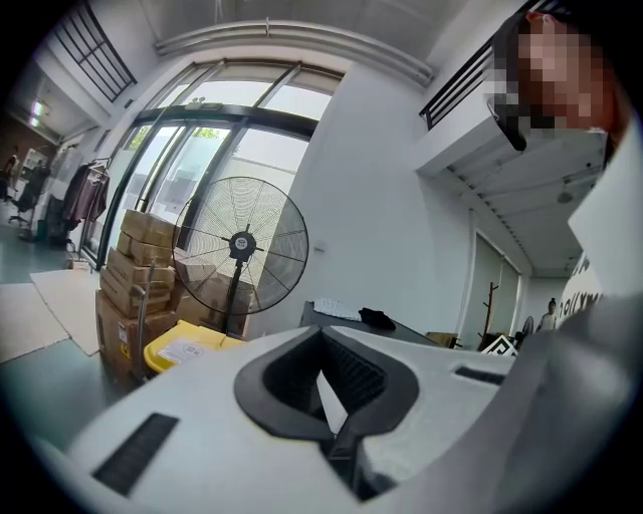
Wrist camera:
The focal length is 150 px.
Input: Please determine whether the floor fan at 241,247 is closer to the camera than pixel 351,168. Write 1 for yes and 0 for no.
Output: 1
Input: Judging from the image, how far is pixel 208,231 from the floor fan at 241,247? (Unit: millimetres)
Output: Somewhere around 254 mm.
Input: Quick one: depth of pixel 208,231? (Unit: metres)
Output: Approximately 0.747 m.
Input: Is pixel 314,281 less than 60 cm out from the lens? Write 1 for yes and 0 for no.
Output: 0
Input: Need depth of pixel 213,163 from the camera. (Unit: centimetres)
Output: Pixel 213,163 sits about 138.9 cm away.
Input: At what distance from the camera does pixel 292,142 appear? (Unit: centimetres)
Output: Depth: 161.6 cm.
